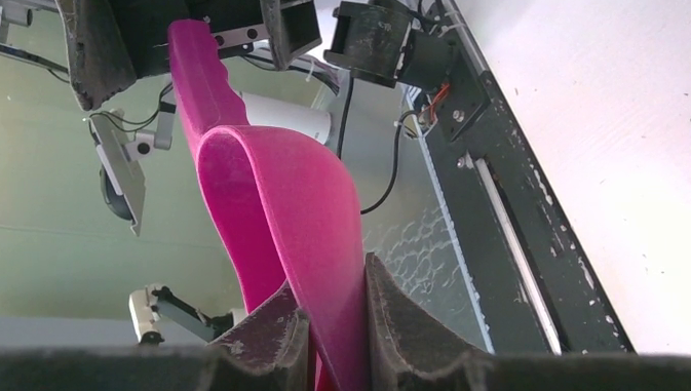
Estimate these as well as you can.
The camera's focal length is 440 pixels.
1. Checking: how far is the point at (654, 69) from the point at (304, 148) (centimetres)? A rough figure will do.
Approx. 31 centimetres
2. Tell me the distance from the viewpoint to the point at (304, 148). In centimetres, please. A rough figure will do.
Approx. 13 centimetres
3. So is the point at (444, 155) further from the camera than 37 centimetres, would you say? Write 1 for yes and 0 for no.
1
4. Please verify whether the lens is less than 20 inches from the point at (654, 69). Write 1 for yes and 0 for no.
1
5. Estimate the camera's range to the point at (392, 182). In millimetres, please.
Approx. 620 millimetres
